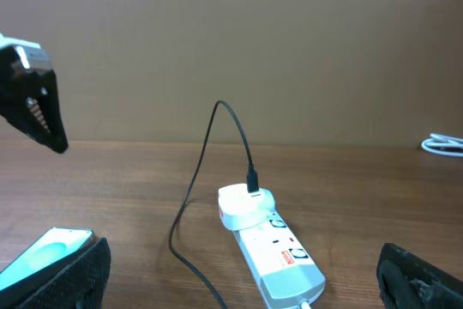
left or right from the jaws to the phone - left
jaw tips to the phone forward along the tool axis - 201 mm
